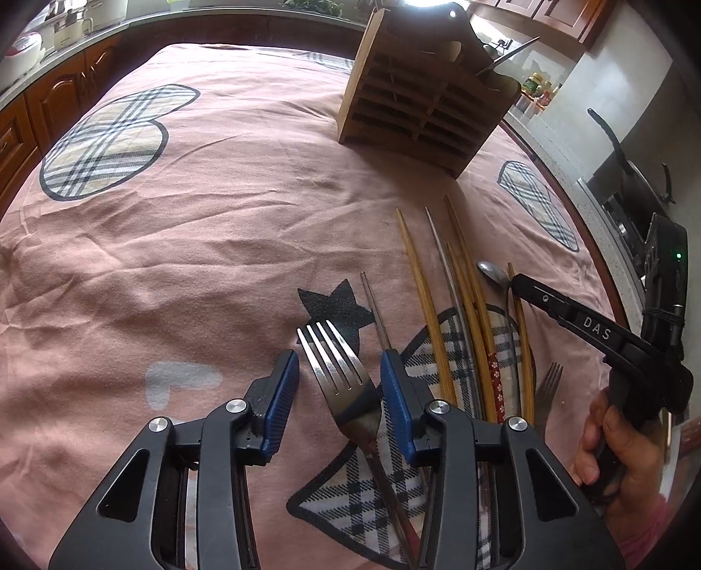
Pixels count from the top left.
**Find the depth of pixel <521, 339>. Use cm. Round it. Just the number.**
17

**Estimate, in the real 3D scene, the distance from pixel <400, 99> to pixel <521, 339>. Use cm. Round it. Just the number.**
22

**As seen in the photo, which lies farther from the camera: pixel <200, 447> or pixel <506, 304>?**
pixel <506, 304>

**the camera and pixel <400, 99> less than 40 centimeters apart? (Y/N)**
Y

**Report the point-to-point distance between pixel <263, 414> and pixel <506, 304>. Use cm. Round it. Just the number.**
19

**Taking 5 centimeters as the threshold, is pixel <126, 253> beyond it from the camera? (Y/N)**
Y

